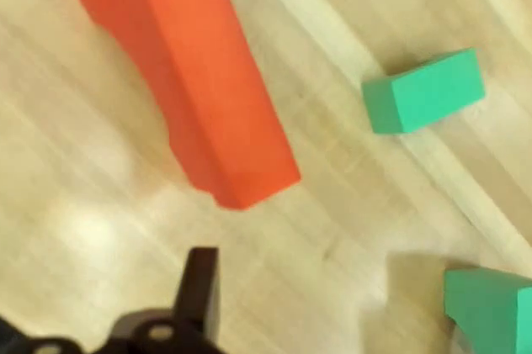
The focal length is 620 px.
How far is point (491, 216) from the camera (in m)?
0.506
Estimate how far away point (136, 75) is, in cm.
38.1
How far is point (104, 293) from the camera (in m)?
0.382
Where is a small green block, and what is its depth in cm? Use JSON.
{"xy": [409, 99], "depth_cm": 41.8}
